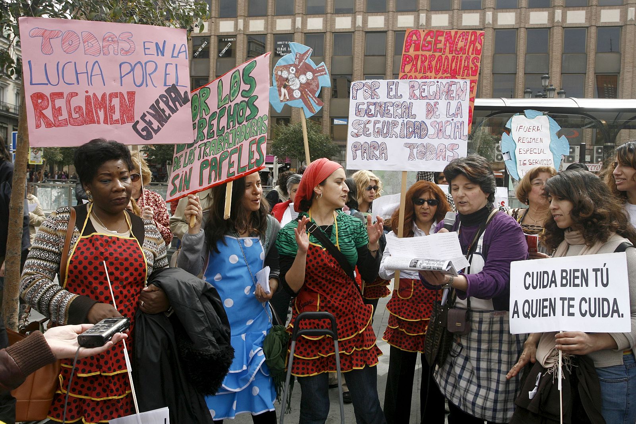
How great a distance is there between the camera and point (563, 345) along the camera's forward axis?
92.5 inches

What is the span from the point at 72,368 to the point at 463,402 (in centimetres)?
199

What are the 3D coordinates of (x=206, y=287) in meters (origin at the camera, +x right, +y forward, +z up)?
(-0.57, 2.58, -0.38)

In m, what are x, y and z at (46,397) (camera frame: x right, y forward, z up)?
(-1.23, 2.31, -0.84)

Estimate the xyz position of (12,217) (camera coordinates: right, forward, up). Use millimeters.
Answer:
(-2425, 4051, -44)

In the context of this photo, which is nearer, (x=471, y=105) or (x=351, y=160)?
(x=351, y=160)

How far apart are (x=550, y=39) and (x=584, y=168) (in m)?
35.6

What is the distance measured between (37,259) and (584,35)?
40.4 meters

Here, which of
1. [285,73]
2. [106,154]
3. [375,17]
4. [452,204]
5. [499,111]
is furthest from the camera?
[375,17]

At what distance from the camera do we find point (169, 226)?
453 cm

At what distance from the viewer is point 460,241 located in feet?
10.1

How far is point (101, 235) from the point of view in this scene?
2.42 meters

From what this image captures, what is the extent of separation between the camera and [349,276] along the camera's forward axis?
3176 millimetres

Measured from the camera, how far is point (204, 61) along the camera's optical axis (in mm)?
41375

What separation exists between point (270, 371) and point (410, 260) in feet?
3.67

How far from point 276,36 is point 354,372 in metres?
40.1

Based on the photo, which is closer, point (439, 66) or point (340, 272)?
point (340, 272)

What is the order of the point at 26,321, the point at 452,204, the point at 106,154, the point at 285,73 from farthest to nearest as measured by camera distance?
1. the point at 285,73
2. the point at 452,204
3. the point at 26,321
4. the point at 106,154

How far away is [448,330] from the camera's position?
2.86 m

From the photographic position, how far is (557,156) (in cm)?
771

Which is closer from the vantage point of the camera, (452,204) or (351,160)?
(351,160)

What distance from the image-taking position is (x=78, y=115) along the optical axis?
321 centimetres

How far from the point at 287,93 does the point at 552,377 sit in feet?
15.1
